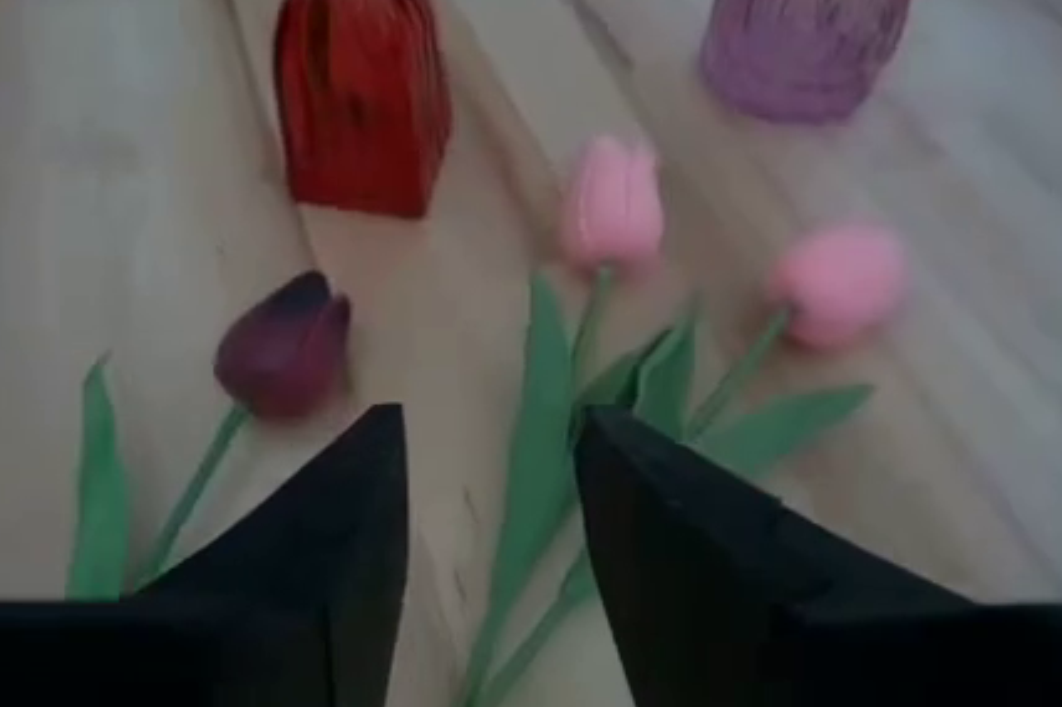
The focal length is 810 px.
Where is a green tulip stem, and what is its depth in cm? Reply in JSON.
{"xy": [236, 415], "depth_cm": 24.9}
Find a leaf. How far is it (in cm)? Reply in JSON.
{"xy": [100, 556], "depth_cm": 22.5}
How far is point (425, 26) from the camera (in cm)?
24.9
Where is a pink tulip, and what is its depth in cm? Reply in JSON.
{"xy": [611, 224], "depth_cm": 26.2}
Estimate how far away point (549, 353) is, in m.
0.256
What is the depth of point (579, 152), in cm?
30.3
